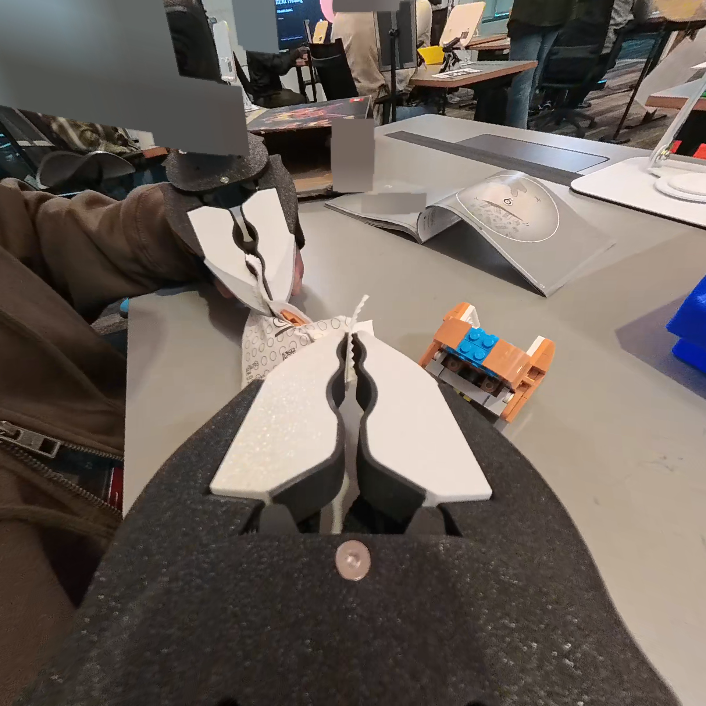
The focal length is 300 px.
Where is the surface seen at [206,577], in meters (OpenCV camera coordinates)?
(-0.023, 0.036, 0.047)

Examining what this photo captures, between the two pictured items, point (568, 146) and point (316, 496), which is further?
point (568, 146)

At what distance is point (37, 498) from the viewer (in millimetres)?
153

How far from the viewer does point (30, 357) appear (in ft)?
0.627

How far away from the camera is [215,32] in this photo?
1644 mm

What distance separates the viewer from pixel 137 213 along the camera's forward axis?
28.9 centimetres

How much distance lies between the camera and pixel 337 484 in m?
0.077

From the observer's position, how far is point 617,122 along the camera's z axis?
3194 millimetres

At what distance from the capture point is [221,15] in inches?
185.14

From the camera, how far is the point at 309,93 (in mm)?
3899

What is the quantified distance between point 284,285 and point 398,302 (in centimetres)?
12.3

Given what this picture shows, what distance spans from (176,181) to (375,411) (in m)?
0.221

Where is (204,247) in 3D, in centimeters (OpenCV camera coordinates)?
(-9.7, -6.9, 19.3)

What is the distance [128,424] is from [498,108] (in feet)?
10.869

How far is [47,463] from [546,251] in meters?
0.407

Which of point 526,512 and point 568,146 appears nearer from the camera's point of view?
point 526,512

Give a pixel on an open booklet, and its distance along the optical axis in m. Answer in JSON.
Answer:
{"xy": [496, 225], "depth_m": 0.285}

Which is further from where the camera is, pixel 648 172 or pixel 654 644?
pixel 648 172
